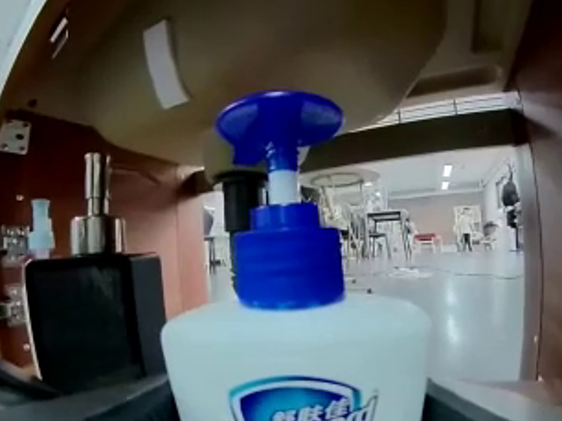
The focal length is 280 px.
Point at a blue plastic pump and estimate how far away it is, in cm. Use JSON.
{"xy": [289, 263], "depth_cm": 6.0}
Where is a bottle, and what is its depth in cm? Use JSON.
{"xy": [296, 381], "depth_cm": 5.3}
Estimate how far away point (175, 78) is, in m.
0.167
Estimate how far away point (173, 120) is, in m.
0.204
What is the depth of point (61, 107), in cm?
27.6
